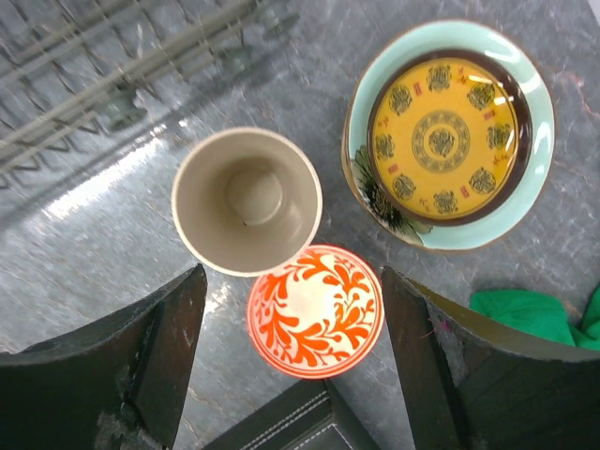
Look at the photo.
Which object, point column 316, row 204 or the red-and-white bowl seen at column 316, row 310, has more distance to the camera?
the red-and-white bowl seen at column 316, row 310
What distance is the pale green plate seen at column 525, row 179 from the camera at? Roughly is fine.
~33 cm
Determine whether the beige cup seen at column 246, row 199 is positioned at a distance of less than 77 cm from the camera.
yep
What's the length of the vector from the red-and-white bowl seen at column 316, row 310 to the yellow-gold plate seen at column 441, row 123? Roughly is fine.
~20 cm
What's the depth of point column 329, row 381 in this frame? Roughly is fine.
~36 cm
